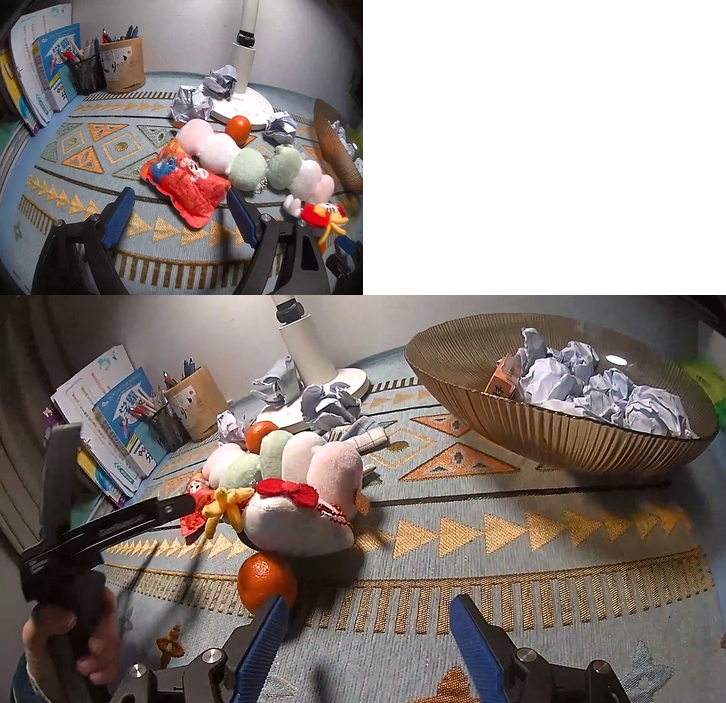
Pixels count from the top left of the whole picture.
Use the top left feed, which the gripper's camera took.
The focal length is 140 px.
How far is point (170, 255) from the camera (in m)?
0.10
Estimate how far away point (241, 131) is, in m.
0.16
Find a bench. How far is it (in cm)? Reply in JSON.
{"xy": [91, 159], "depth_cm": 16.5}
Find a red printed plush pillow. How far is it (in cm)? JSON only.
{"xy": [184, 181], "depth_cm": 12.5}
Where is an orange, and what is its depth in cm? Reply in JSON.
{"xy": [238, 129], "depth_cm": 16.2}
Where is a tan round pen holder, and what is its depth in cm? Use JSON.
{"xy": [123, 65], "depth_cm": 22.5}
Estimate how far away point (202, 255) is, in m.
0.10
